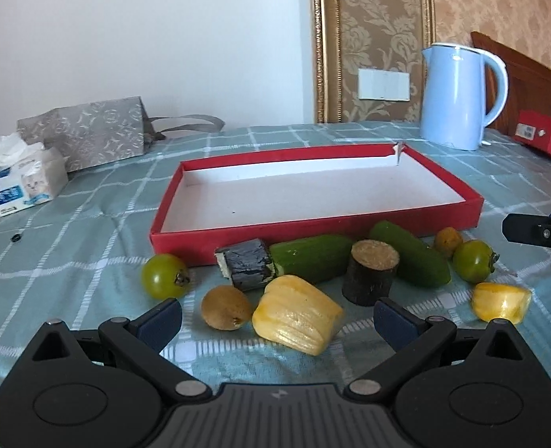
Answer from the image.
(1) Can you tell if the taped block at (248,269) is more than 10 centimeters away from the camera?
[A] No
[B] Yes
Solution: B
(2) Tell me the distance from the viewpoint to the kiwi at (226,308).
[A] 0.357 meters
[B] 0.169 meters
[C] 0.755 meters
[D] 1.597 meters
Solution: B
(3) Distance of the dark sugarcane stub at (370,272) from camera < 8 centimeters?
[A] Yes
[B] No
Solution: B
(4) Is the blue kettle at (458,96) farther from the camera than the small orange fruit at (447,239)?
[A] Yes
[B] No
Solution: A
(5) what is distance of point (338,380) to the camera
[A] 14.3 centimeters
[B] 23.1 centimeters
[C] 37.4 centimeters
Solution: A
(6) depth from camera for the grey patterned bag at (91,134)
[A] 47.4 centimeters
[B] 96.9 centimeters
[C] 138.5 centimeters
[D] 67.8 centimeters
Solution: A
